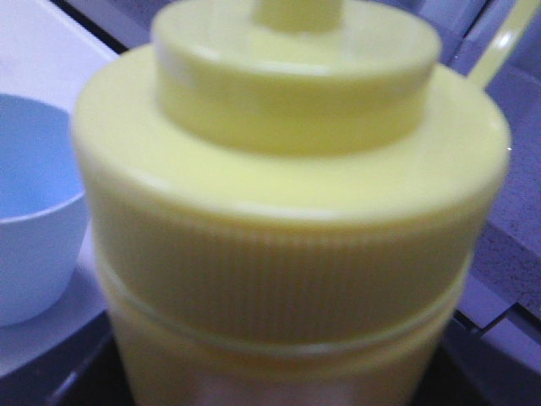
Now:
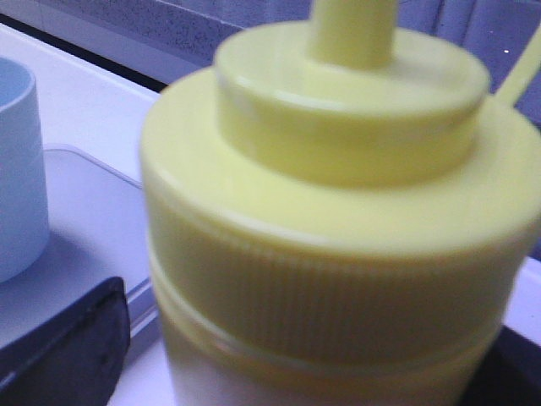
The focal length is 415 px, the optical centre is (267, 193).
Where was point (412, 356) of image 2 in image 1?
on the gripper
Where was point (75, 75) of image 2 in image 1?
[94, 59]
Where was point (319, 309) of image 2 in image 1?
moved
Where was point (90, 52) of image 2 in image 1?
[113, 35]
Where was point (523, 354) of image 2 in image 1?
on the gripper
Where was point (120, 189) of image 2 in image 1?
hidden
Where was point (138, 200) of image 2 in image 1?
hidden
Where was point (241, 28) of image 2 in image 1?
hidden
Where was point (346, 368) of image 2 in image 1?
moved
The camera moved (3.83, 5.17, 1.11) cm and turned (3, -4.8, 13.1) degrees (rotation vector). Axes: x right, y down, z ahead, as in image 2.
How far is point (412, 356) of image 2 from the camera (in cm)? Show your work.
In image 1: it moves with the camera, so can't triangulate
Depth ≈ 6.6 cm
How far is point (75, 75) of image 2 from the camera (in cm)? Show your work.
In image 1: (94, 59)
Lens distortion: small
Without the rotation = (94, 59) rotated by (-3, 4.8, -13.1) degrees = (113, 123)
Disparity in y = 123 - 75 = 48 px
Pixels from centre = 123 - 193 = -70 px
Depth = (focal length · move down - pixels from centre · move ahead) / disparity = (415 · 5.17 - (-70) · 1.11) / 48 = (2145.55 - (-77.7)) / 48 = 2223.25 / 48 = 46.3 cm
